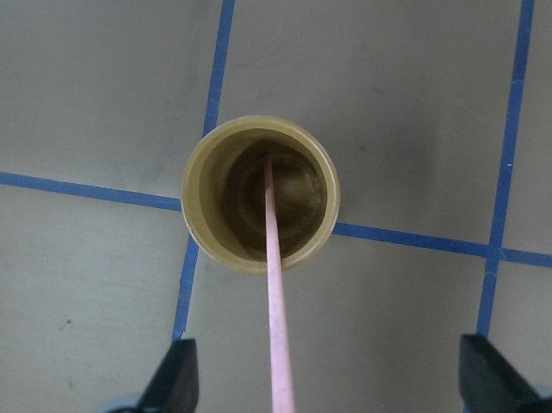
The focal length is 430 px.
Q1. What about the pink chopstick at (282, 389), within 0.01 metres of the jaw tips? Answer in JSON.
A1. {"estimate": false}

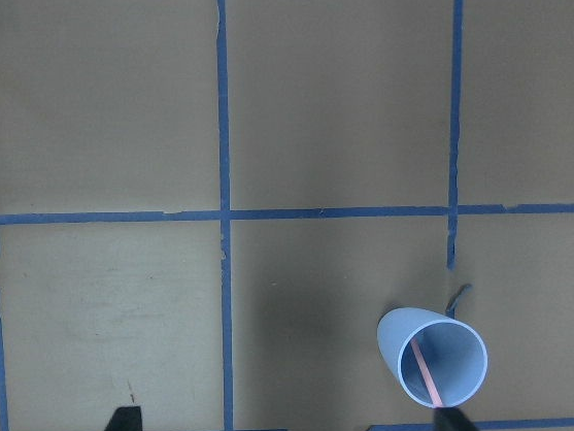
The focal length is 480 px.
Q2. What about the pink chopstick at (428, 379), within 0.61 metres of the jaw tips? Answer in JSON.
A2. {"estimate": true}

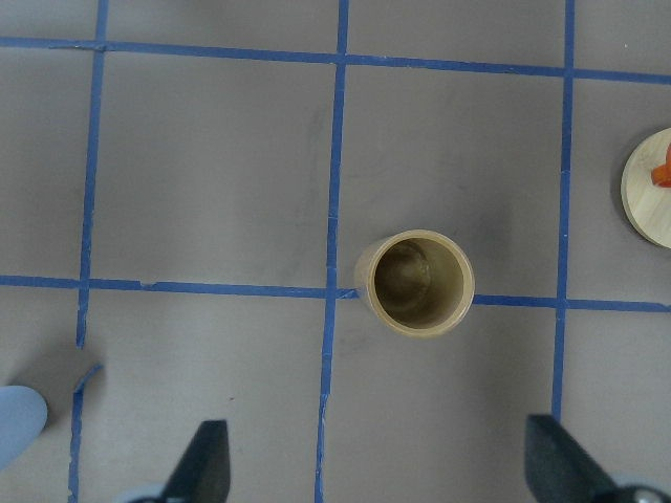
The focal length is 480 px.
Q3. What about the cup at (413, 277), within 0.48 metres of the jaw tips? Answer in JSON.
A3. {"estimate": true}

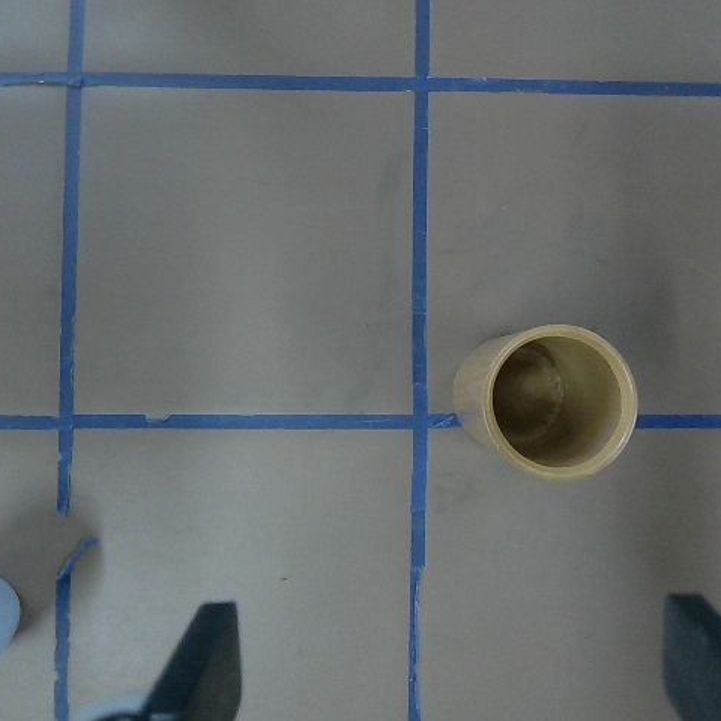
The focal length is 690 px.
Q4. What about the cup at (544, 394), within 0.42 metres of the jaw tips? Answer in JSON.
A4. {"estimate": true}

